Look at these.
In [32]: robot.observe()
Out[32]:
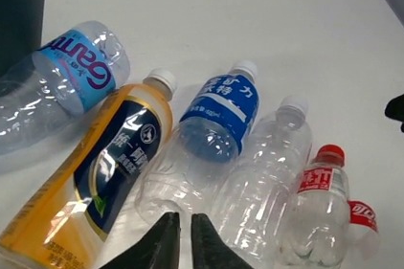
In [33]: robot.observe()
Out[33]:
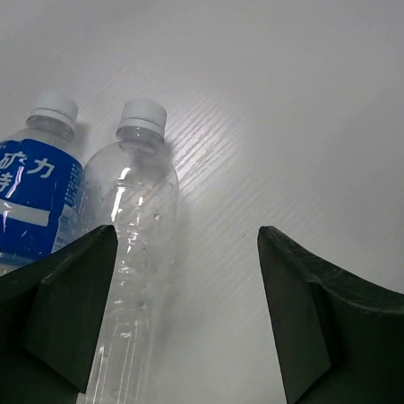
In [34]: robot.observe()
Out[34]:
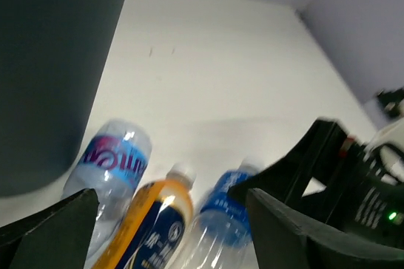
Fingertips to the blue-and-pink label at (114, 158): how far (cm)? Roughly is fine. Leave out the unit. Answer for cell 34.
13
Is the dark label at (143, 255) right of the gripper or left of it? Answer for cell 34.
left
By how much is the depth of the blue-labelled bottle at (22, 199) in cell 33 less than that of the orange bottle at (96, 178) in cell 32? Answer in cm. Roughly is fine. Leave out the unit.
7
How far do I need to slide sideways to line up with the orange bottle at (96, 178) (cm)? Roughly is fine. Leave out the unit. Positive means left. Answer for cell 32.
7
